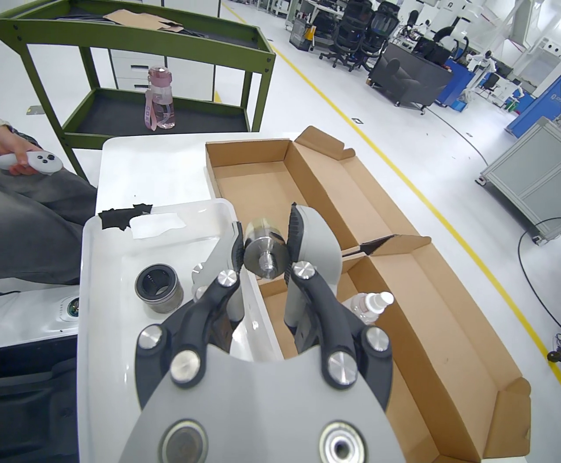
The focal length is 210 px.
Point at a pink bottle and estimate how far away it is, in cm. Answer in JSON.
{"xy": [158, 98], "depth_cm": 75.4}
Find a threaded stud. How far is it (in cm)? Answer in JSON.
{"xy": [262, 250], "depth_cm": 11.1}
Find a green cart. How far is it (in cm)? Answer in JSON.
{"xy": [143, 36], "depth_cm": 49.3}
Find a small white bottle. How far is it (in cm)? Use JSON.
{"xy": [367, 306], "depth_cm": 26.2}
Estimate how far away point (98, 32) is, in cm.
46.4
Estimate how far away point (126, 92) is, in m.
0.859
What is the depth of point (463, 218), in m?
1.730
